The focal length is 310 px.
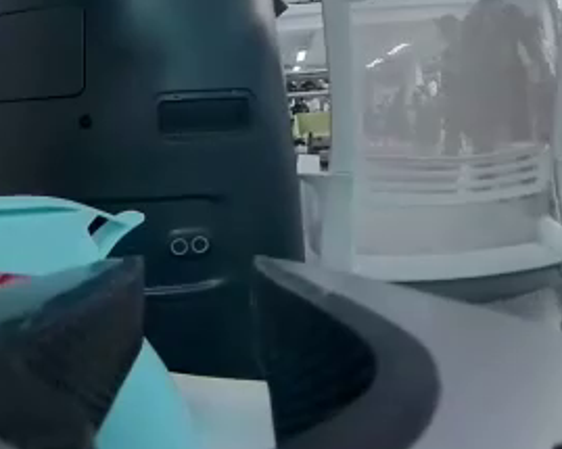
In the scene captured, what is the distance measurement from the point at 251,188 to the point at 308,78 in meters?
5.102

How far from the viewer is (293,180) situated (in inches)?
17.62

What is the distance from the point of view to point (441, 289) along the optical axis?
0.536 metres

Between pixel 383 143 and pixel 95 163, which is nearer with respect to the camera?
pixel 95 163

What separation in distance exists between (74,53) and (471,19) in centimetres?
54.8

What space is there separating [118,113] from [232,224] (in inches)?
7.68

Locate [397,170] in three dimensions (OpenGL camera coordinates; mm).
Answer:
(195, 81, -530)

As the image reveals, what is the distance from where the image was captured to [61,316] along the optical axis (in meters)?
0.065

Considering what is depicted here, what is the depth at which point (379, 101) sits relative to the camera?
1.559ft

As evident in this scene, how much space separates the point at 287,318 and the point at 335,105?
1.521 feet

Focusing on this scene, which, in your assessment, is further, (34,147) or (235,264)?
(235,264)

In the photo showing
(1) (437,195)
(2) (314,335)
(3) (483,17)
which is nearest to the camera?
(2) (314,335)

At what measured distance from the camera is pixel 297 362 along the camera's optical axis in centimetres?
9.5

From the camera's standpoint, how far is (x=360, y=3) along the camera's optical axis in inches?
14.98

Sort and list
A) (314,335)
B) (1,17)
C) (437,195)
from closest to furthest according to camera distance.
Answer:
1. (314,335)
2. (1,17)
3. (437,195)

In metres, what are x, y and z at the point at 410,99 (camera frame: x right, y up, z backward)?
(0.208, 0.179, -0.466)

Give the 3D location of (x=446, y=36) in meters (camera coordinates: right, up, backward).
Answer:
(0.256, 0.247, -0.399)

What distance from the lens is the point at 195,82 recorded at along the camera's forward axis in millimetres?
331

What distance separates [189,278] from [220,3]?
0.352 meters

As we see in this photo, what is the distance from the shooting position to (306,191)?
599mm

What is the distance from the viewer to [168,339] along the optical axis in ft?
1.353

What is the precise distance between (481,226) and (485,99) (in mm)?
212
